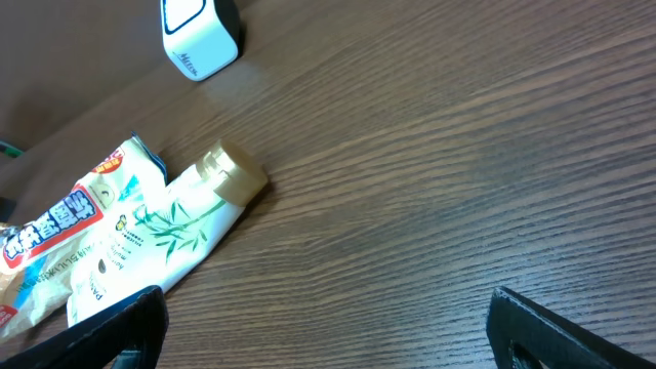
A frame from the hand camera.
What is the depth value of the packet @ (x=46, y=246)? In metres, please. Answer: 0.298m
Q: lateral offset of the packet @ (x=46, y=246) from the end effector's fingertips. In metres, please. Answer: 0.254m to the left
